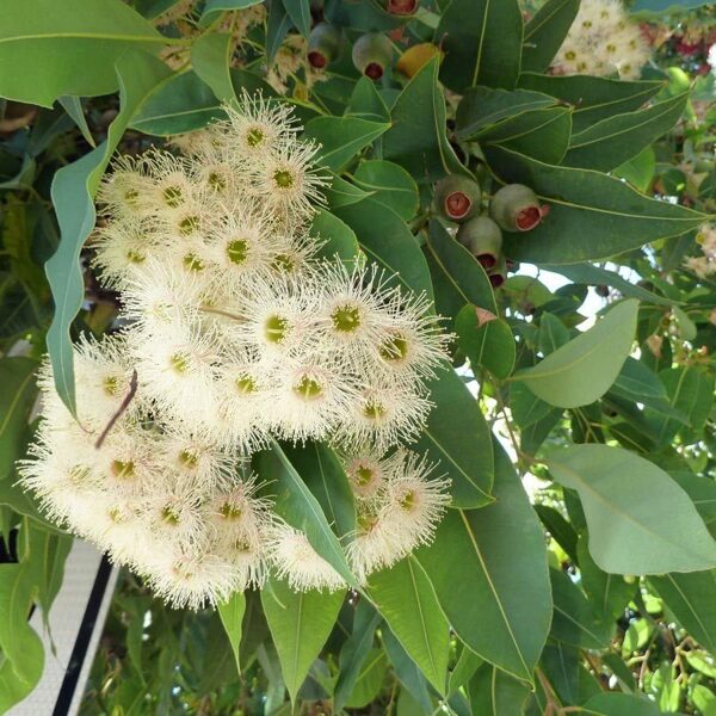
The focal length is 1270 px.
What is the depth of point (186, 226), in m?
0.469
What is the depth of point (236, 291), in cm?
46.0
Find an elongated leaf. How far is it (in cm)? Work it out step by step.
Location: (81, 215)
Edge pixels: (63, 401), (131, 54)
Apparent size = √((131 − 63)² + (401 − 54)²) = 354 px
Physical size ≈ 11.4 cm
Depth = focal length × physical size / apparent size = 1270 × 11.4 / 354 = 40.9 cm
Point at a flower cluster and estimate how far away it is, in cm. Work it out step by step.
Location: (235, 375)
Edge pixels: (235, 590), (246, 96)
Apparent size = √((246 − 235)² + (590 − 96)²) = 494 px
Physical size ≈ 18.2 cm
Depth = focal length × physical size / apparent size = 1270 × 18.2 / 494 = 46.8 cm
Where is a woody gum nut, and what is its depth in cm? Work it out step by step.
Location: (457, 197)
Edge pixels: (445, 177), (469, 217)
Apparent size = √((469 − 445)² + (217 − 177)²) = 47 px
Physical size ≈ 1.9 cm
Depth = focal length × physical size / apparent size = 1270 × 1.9 / 47 = 51.3 cm
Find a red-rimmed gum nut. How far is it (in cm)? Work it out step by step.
Location: (517, 208)
Edge pixels: (491, 202), (545, 215)
Apparent size = √((545 − 491)² + (215 − 202)²) = 56 px
Physical size ≈ 2.2 cm
Depth = focal length × physical size / apparent size = 1270 × 2.2 / 56 = 49.9 cm
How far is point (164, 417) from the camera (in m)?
0.472
